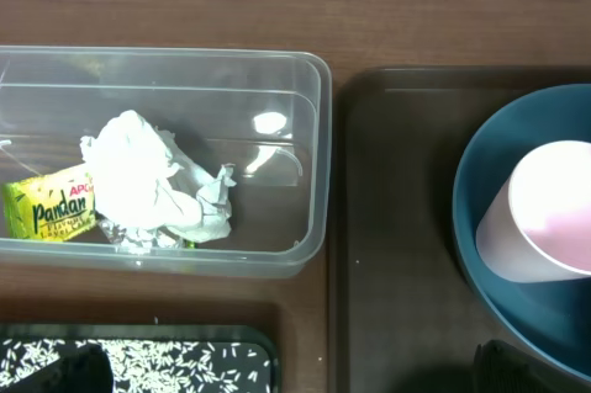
how far is the hand from the black tray at pixel (411, 320) at the finger tips
=> 20.7cm
Advance the TCP 9cm along its approach direction: would it remain short of the yellow-green wrapper at pixel (48, 201)?
=> yes
Left or right: which way must the jaws travel to line up with the yellow-green wrapper at pixel (48, 201)?
=> left
Robot, is the white-pink cup at pixel (570, 227) under 34cm from your finger tips?
=> yes
